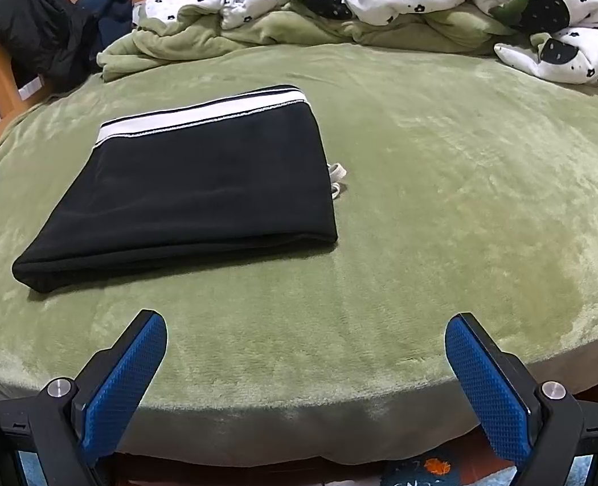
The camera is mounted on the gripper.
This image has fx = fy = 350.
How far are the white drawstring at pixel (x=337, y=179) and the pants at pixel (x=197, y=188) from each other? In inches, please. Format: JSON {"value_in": 5.6}
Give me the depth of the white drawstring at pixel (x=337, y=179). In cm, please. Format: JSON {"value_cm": 35.7}
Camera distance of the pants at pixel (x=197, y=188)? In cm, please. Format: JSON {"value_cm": 33.5}
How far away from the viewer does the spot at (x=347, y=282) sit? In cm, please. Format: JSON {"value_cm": 28.4}
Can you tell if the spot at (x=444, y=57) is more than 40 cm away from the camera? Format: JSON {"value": true}
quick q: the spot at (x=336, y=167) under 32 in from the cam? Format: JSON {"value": true}
